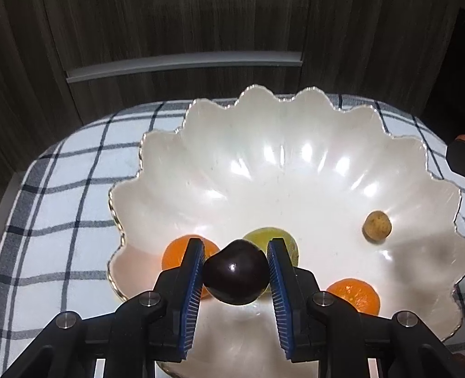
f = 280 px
The scene depth at the scalloped white ceramic bowl located at <330, 156> is 28 centimetres.
The scene depth at the surface at <256, 32> is 55 centimetres.
The scene depth at the surface at <133, 134> is 33 centimetres.
